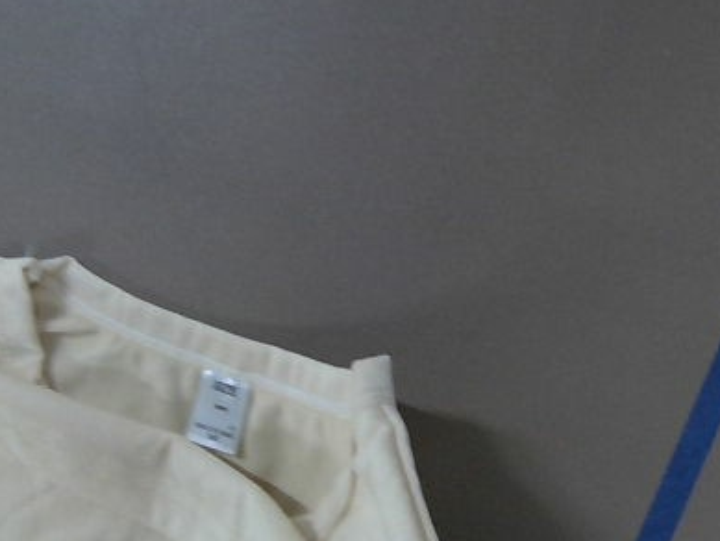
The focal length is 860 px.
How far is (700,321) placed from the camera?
0.28m

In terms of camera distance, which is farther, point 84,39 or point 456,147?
point 84,39

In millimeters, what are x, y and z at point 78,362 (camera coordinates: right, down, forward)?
(-105, 34, 321)

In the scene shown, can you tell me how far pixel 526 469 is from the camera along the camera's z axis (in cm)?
28.9

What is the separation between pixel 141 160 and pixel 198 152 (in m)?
0.02

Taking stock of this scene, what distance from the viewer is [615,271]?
0.28 m

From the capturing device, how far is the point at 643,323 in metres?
0.28

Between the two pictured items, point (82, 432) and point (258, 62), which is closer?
point (82, 432)

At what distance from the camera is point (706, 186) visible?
278 millimetres

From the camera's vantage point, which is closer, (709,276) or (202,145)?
(709,276)

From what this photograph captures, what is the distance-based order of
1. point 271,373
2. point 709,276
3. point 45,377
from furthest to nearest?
point 45,377 > point 271,373 > point 709,276

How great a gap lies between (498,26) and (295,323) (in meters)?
0.12

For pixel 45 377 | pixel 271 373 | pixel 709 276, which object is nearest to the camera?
pixel 709 276

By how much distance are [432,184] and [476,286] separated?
39mm

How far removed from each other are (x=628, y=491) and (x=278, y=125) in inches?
6.90

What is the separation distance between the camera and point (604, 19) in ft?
0.94

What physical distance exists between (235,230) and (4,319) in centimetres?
9.8

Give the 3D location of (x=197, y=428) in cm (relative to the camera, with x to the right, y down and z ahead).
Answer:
(-5.8, 5.6, 30.5)

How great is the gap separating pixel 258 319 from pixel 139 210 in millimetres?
61

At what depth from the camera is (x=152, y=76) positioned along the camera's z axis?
1.052 ft

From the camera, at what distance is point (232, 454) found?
11.83 inches

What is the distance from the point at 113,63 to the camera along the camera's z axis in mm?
324

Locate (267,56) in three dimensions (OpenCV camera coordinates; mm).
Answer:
(-33, -77, 311)
